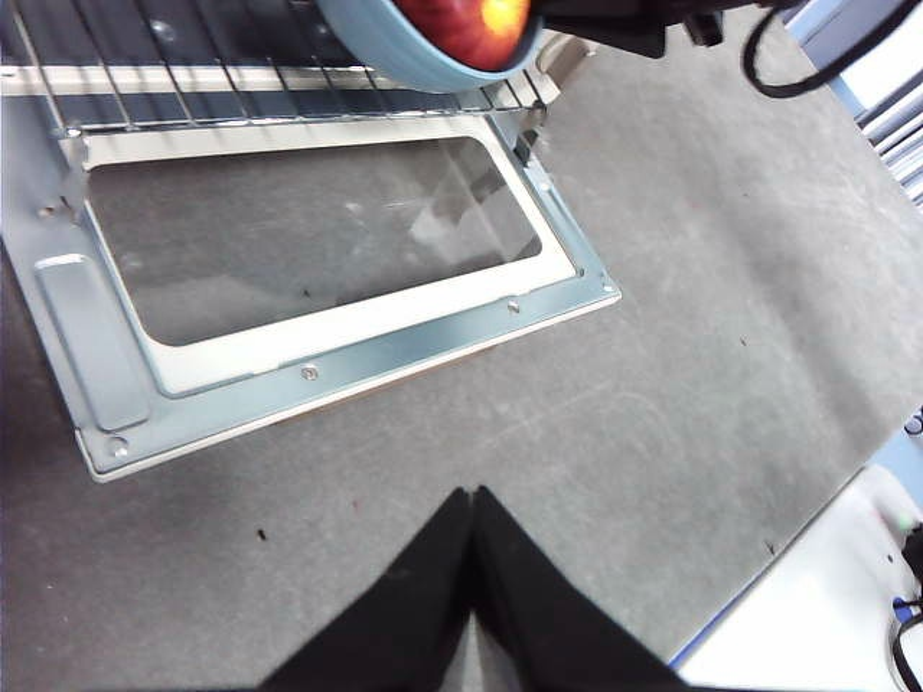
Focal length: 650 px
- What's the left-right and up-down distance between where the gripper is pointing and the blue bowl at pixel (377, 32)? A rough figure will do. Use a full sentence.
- Getting the TCP in line with the blue bowl takes 2 inches left and 4 inches up.
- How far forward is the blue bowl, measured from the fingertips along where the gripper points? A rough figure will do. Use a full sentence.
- The forward distance from the fingertips along the tool axis to the blue bowl is 8 inches.
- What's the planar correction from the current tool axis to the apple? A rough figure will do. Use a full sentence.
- Depth aside, aligning with the apple needs a move of 0 inches right and 4 inches up.
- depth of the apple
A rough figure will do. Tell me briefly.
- The apple lies at roughly 12 inches from the camera.
